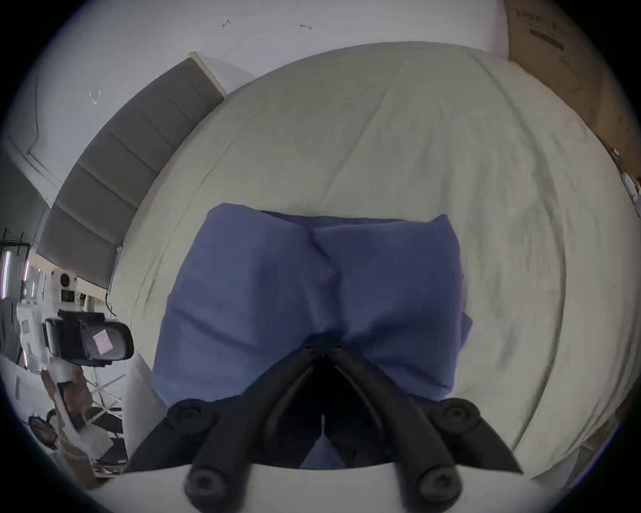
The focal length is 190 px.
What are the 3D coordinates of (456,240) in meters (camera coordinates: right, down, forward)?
(0.093, -0.011, 0.111)

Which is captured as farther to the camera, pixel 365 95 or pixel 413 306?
pixel 365 95

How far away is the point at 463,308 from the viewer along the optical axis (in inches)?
3.92

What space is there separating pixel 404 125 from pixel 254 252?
21.1 centimetres

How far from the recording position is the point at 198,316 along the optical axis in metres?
0.127

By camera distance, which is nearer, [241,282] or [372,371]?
[372,371]

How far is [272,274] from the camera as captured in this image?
0.126 metres

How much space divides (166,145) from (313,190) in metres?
0.850

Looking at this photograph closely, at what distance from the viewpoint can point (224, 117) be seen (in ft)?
1.504

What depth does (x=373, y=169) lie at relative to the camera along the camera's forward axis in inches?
6.52

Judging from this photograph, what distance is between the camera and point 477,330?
91 millimetres

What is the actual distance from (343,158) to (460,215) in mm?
126

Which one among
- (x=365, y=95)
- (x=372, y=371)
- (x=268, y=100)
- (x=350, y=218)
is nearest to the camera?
(x=372, y=371)

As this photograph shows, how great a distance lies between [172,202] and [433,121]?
18.89 inches

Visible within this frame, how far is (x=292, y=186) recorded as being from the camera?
0.194 m

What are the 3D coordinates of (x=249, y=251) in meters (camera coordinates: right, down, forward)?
(-0.051, -0.004, 0.133)

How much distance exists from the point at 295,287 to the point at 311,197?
0.094 meters

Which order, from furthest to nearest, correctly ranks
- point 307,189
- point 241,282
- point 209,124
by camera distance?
point 209,124
point 307,189
point 241,282

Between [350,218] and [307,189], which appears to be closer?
[350,218]

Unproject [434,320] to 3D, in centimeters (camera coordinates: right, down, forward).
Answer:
(6.6, 3.7, 9.6)

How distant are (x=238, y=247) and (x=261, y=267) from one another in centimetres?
2.7

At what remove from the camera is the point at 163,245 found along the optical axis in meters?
0.265

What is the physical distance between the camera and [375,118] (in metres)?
0.197
